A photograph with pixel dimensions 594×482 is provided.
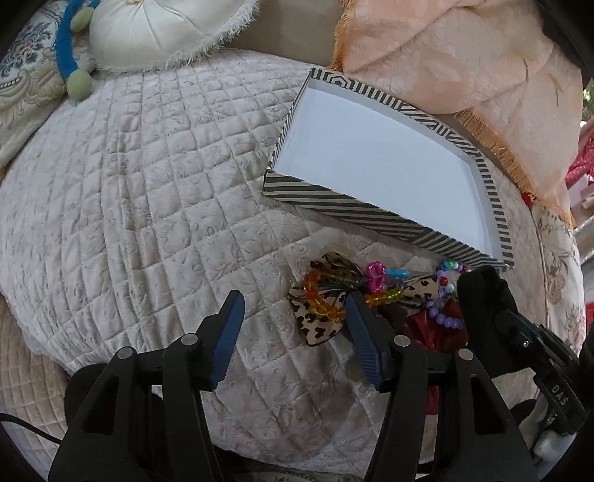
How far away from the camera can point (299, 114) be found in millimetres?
251

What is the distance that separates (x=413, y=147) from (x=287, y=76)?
22.5cm

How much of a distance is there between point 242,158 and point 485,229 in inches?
13.70

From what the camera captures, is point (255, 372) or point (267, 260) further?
point (267, 260)

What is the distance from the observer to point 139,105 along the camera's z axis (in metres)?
0.220

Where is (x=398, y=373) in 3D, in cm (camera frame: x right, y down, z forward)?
(3.5, 4.4, 6.2)

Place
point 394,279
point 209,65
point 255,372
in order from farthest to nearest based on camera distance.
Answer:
point 209,65, point 394,279, point 255,372

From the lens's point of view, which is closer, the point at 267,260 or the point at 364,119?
the point at 267,260

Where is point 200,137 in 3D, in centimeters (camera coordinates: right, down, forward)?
(-10.1, -11.5, 21.5)

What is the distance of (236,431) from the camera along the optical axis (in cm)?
12.1

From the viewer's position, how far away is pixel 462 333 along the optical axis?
15.5cm

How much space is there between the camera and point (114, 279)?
139 millimetres

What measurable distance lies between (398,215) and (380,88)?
333 millimetres

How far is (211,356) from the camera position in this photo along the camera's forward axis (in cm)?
7.1

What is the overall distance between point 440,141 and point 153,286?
43.9 centimetres

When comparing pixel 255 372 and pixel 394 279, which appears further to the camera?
pixel 394 279

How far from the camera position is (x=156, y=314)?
0.138m

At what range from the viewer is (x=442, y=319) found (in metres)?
0.160

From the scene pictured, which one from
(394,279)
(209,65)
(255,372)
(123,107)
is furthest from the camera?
(209,65)

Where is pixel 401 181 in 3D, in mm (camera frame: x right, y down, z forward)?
(126, -73, 241)

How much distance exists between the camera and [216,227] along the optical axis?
0.578 feet

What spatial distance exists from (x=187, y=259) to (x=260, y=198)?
8.1 cm

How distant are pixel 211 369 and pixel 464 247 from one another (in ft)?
0.778
